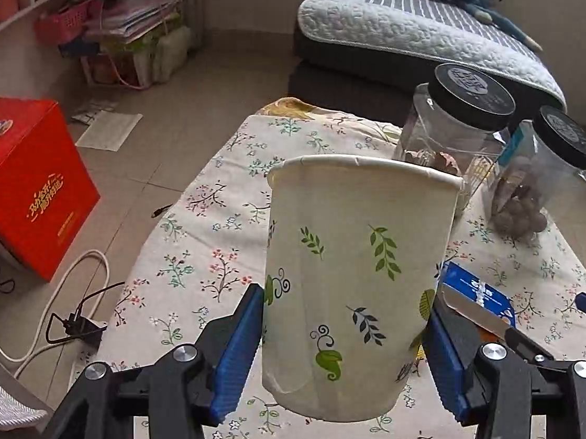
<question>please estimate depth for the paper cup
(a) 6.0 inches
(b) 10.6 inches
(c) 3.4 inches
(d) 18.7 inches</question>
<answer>c</answer>
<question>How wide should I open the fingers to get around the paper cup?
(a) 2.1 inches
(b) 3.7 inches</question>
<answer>a</answer>
